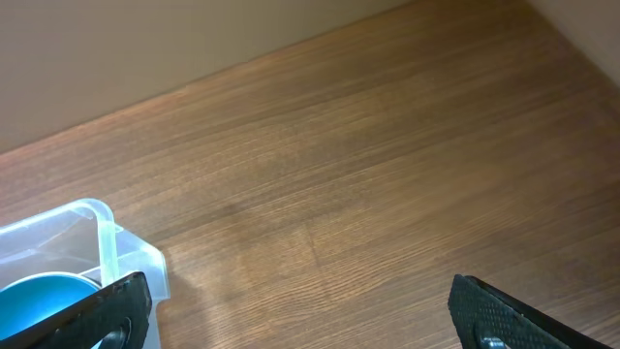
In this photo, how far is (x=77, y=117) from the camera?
0.476 meters

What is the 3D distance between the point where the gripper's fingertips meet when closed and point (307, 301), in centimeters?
28.7

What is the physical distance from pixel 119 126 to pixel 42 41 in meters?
0.144

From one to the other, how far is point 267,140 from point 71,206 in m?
0.243

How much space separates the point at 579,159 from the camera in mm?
402

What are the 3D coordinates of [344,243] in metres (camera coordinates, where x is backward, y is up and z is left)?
(-0.383, -0.086, -0.045)

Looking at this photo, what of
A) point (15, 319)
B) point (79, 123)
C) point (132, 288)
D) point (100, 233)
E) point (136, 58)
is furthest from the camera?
point (79, 123)

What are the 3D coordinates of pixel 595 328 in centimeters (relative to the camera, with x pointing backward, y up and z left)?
(-32.7, -16.2, -30.1)

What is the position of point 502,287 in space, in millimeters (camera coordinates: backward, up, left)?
(-349, -128, -219)

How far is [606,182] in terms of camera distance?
387mm

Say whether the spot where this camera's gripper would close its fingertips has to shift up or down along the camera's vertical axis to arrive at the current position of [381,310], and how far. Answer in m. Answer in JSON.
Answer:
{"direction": "down", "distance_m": 0.118}

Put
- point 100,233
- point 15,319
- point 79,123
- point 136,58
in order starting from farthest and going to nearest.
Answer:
1. point 79,123
2. point 136,58
3. point 15,319
4. point 100,233

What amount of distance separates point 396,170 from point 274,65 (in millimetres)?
256

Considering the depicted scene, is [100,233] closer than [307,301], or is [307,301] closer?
[100,233]

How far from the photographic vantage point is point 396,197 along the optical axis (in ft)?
1.315

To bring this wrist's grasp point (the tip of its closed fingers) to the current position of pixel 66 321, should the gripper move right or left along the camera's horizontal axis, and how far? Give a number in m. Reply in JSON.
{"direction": "left", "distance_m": 0.049}

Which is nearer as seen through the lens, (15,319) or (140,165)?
(15,319)

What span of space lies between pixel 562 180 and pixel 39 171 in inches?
28.37

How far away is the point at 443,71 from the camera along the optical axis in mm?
475

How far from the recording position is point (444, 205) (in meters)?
0.392

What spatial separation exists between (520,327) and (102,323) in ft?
0.306

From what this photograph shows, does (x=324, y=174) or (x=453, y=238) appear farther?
(x=324, y=174)

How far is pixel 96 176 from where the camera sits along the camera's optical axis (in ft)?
1.467

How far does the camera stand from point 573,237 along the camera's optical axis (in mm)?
364

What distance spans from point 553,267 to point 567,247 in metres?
0.031

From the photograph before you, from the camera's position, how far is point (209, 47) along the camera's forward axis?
1.510 ft

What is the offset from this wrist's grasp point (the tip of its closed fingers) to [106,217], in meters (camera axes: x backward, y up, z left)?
(-0.183, -0.004, 0.179)
